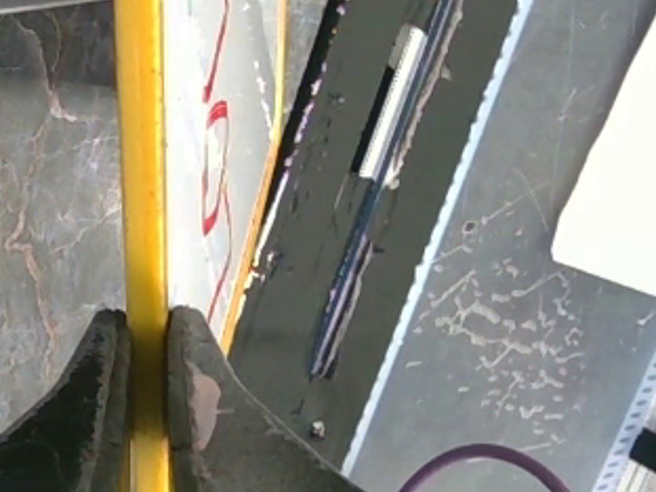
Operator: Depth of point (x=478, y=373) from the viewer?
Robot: 56.5 centimetres
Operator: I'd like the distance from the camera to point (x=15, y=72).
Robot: 27.6 centimetres
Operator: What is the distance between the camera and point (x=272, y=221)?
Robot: 38.9 centimetres
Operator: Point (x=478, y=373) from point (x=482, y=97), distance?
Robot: 18.1 centimetres
